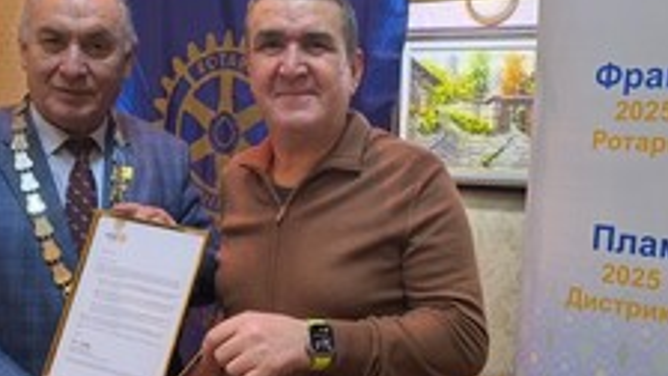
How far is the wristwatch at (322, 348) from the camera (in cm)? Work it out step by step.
Endpoints: (320, 320), (320, 370)
True size ≈ 7.2 cm
Size in pixels = 370 - 320 = 50 px
Focal length ≈ 790 px
Distance from the camera = focal length × true size / size in pixels = 790 × 7.2 / 50 = 113.8 cm
